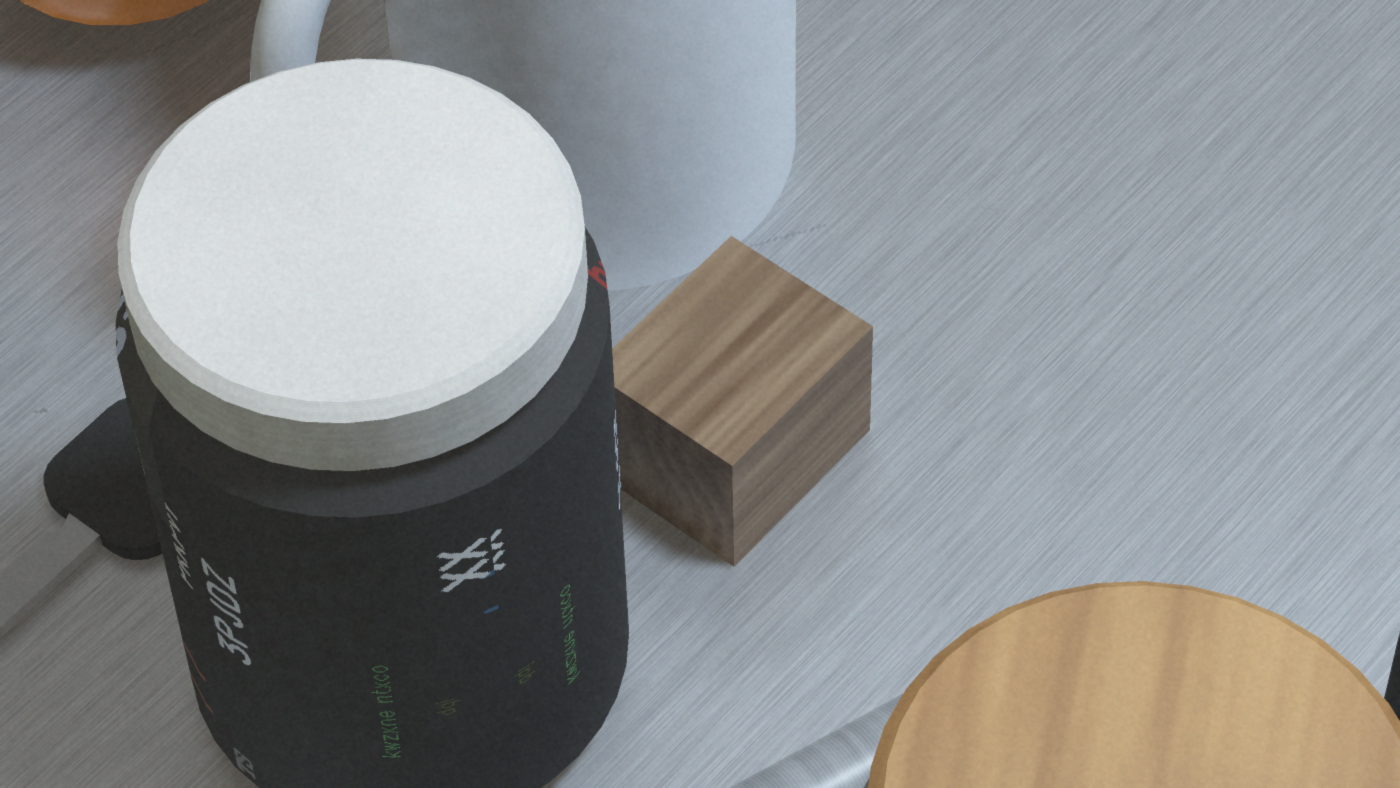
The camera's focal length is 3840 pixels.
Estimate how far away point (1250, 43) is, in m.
0.693
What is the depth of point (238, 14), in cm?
70.1
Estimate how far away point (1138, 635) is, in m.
0.466
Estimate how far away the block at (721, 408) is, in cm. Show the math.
Actual size ≈ 4.6 cm
Edges: (633, 497), (830, 299)
Apparent size = √((830 − 633)² + (497 − 299)²) = 279 px
Distance = focal length × actual size / apparent size = 3840 × 4.6 / 279 = 63.3 cm
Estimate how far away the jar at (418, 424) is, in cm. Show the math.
Actual size ≈ 6.8 cm
Edges: (136, 441), (615, 413)
Apparent size = √((615 − 136)² + (441 − 413)²) = 480 px
Distance = focal length × actual size / apparent size = 3840 × 6.8 / 480 = 54.4 cm
